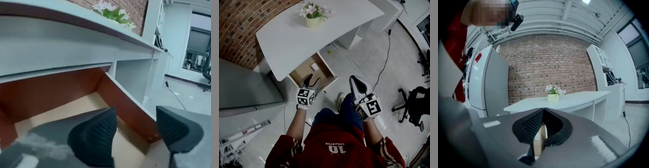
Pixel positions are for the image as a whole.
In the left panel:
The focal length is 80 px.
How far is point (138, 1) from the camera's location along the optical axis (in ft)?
2.755

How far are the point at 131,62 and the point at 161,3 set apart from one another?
1.599m

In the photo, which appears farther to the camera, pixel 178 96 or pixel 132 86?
pixel 178 96

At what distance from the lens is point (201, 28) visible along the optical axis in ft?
3.182

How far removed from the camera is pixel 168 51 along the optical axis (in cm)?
183.8

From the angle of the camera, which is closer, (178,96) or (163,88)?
(178,96)

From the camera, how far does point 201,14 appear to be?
0.753m

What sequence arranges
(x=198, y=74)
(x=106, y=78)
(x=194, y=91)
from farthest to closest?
1. (x=198, y=74)
2. (x=194, y=91)
3. (x=106, y=78)

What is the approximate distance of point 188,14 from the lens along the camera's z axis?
100.1cm

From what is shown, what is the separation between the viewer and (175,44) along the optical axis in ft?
5.311

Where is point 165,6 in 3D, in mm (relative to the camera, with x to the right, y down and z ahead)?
(1722, -2470, 1364)

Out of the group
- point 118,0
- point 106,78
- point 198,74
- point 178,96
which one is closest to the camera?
point 106,78

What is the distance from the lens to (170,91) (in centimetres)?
125.4

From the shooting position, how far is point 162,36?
1806 mm

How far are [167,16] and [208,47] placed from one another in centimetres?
174.7

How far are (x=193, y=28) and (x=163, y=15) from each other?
131.6 centimetres

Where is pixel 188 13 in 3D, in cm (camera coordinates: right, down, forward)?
(232.8, -204.5, 99.2)

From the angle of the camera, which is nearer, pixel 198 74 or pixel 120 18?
pixel 120 18

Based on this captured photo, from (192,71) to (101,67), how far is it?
9.276 ft

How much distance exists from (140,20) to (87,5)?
1.101 metres

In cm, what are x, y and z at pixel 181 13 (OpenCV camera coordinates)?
(214.8, -208.5, 114.3)

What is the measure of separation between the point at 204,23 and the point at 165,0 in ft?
5.055

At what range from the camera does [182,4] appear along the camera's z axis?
3.168ft
